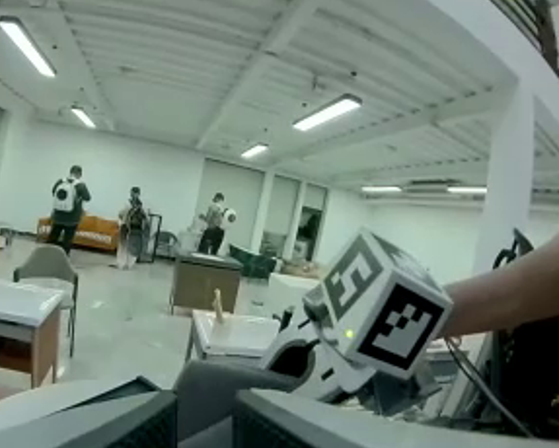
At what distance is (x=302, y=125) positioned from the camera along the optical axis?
3.584 meters

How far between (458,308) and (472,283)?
2.6 centimetres

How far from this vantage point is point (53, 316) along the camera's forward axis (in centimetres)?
104.5

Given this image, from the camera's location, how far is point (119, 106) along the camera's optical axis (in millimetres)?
4220

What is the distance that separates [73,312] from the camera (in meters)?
1.824

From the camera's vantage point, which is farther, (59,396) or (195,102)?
(195,102)

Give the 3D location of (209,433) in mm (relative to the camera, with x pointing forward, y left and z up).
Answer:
(204, 51, -173)

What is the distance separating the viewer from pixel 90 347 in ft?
6.381

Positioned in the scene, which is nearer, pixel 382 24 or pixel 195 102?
pixel 382 24

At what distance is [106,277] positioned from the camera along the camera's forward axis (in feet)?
12.398

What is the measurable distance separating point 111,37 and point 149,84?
1089mm

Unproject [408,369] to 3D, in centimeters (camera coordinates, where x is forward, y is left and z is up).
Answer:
(19.7, -9.6, -10.1)

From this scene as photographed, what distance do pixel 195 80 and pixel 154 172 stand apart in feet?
6.024

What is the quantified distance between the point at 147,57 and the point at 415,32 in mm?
2639

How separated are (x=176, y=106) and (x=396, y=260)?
185.41 inches

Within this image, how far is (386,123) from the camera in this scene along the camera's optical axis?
3.802 meters

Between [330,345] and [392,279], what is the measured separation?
83 millimetres

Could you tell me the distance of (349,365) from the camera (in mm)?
207

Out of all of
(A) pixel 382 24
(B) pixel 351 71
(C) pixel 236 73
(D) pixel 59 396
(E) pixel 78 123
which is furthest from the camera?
(E) pixel 78 123

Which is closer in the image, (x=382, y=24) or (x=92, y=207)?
(x=382, y=24)

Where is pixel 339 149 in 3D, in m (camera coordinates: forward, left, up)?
(4.737, -0.974, 1.188)

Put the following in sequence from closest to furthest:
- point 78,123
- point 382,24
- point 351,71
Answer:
point 382,24
point 351,71
point 78,123

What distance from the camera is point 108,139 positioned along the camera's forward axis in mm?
4262
